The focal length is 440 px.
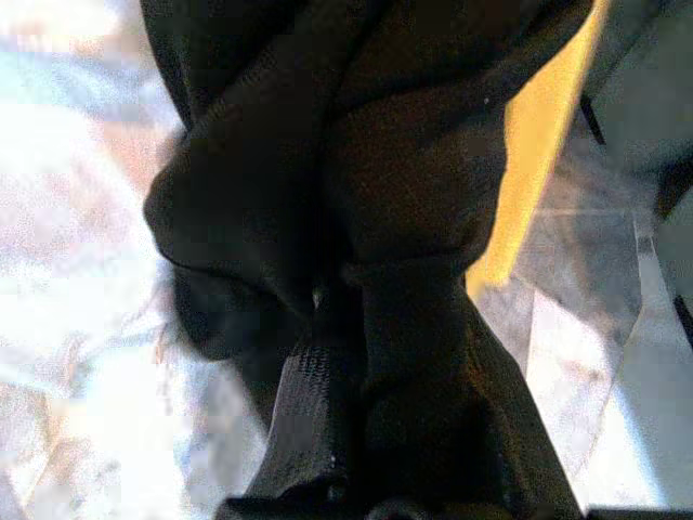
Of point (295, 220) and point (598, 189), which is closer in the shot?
point (295, 220)

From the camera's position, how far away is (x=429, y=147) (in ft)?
0.187

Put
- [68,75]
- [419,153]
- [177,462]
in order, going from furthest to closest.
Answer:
[177,462], [68,75], [419,153]

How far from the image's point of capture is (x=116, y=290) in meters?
0.474

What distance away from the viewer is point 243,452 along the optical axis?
685 mm

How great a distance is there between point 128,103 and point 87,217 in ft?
0.360

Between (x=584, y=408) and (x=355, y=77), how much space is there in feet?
2.562

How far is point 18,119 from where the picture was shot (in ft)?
1.006

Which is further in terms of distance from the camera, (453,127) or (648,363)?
(648,363)

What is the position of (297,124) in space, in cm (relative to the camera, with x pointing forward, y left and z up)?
(6.1, 0.7, 1.8)

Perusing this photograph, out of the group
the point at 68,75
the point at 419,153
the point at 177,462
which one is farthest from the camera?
the point at 177,462

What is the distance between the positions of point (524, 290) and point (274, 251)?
0.758 metres

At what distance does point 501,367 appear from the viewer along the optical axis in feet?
0.214

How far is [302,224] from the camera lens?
73 millimetres

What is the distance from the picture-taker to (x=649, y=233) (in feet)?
2.635

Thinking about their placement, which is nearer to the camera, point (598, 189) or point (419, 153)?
point (419, 153)

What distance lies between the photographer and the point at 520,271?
0.777 meters

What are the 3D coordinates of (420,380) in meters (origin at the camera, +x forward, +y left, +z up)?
(0.060, -0.010, -0.017)

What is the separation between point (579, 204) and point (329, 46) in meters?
0.894

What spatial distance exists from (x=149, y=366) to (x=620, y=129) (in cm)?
92.6

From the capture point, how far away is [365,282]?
6.2 centimetres

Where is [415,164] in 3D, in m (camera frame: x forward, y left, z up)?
(0.057, -0.009, 0.011)

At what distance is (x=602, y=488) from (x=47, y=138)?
0.814 m
